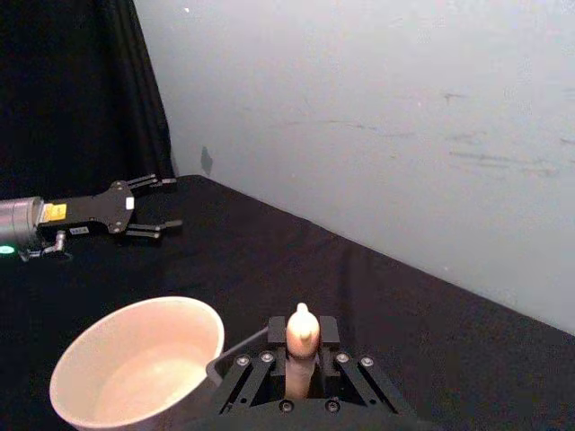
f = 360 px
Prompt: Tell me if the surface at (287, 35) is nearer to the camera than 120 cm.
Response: Yep.

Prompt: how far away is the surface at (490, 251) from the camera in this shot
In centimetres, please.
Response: 38.5

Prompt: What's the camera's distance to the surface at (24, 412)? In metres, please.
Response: 0.328

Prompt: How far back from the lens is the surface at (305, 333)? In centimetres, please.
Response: 14.7

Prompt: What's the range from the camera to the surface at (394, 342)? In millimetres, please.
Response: 360

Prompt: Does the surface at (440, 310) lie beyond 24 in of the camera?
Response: Nope.

